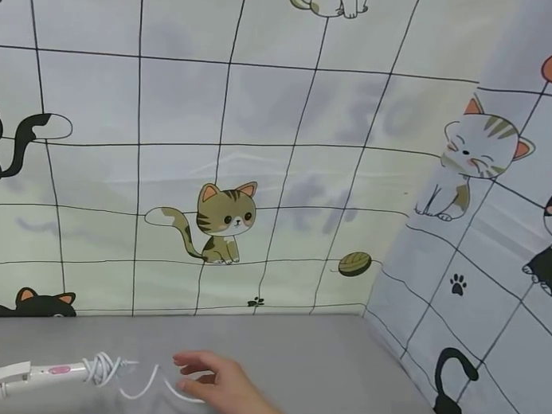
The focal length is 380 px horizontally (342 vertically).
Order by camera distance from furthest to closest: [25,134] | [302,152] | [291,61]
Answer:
[302,152], [291,61], [25,134]

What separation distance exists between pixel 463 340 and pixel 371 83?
42.6 centimetres

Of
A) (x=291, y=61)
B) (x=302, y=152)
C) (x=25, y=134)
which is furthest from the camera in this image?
(x=302, y=152)

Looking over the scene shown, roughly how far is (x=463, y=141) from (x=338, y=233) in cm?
24.8

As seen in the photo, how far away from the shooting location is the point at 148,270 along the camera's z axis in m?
0.614

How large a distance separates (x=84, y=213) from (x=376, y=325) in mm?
600

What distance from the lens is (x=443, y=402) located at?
0.642 meters

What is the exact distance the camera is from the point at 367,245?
30.12 inches

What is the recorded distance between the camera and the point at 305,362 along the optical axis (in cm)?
68.9

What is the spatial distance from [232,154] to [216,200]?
0.083 metres

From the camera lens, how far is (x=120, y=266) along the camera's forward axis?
1.937ft

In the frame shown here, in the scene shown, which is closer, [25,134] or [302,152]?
[25,134]

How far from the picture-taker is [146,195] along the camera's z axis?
524 mm

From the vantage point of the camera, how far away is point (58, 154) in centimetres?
44.1

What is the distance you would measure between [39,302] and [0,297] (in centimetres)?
6.3

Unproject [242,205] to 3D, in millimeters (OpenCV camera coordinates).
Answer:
(-54, -3, 620)

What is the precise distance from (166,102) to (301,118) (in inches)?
7.97

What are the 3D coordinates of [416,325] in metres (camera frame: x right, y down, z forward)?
(0.228, 0.222, 0.700)

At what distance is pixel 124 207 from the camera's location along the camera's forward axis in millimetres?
515

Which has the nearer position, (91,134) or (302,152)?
(91,134)

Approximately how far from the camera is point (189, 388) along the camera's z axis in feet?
1.530

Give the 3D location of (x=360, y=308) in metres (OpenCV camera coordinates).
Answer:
(0.167, 0.231, 0.829)
